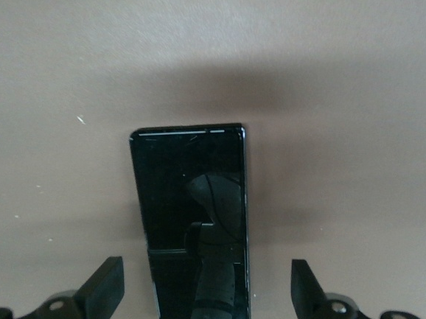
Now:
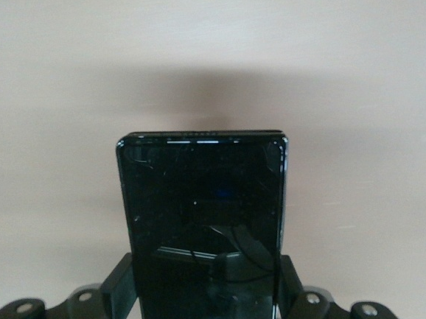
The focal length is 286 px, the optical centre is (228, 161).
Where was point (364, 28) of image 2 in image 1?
out of view
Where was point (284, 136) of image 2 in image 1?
moved
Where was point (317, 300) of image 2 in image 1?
on the gripper
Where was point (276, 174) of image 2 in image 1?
moved
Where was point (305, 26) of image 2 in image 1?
out of view
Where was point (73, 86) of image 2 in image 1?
out of view
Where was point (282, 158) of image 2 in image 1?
moved
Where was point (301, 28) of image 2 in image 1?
out of view
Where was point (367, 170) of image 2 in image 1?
[39, 172]
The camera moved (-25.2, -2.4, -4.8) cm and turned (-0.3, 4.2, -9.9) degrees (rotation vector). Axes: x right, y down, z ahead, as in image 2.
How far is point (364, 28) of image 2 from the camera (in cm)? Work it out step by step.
In image 1: out of view, so can't triangulate
Estimated depth: about 19.2 cm
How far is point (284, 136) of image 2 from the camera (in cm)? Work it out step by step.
In image 1: it moved, so can't triangulate
Estimated depth: about 11.6 cm
